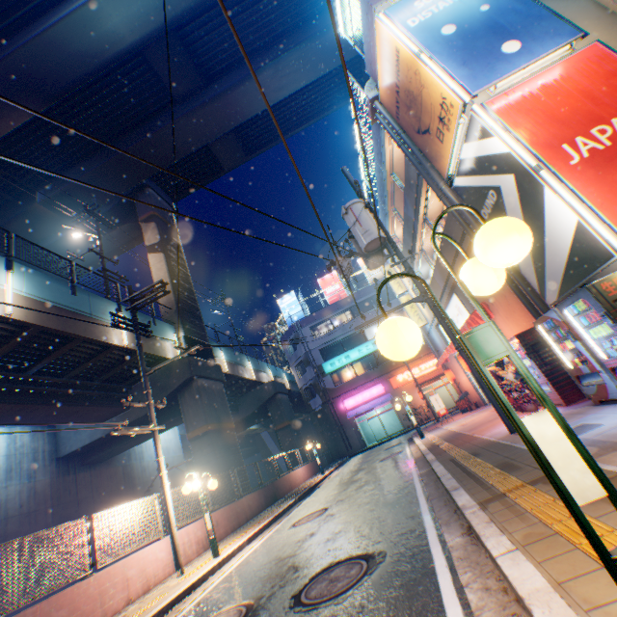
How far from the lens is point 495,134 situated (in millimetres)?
6676

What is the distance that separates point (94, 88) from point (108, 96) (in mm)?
832

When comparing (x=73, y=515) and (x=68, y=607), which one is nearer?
(x=68, y=607)

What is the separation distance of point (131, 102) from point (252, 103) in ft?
26.4

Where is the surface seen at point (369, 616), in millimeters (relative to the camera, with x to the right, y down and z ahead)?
(636, 3202, 3207)

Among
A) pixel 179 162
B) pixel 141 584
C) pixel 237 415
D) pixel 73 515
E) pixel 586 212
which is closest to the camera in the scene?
pixel 586 212

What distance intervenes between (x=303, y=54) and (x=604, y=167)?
71.4 feet

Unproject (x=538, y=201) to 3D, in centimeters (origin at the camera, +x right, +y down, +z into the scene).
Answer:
(475, -222, 637)

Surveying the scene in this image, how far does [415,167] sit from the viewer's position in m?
10.7

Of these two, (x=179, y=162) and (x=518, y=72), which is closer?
(x=518, y=72)

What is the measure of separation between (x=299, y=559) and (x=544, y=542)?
16.3ft

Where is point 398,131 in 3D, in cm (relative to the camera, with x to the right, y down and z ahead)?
(313, -614, 1070)

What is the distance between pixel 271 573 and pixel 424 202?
12917mm

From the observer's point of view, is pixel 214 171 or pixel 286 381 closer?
pixel 214 171

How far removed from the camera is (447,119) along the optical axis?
7.93 meters

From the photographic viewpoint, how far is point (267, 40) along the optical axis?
20.7 m

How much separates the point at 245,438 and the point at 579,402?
61588 mm

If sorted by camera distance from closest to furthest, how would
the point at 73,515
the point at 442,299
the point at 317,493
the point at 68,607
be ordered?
the point at 68,607, the point at 317,493, the point at 442,299, the point at 73,515

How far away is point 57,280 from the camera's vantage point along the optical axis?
13.2 meters

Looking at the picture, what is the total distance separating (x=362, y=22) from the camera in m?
10.1

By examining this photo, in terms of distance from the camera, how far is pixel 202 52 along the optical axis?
2000 cm

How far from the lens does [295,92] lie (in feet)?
74.8

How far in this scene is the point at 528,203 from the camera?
6664 millimetres
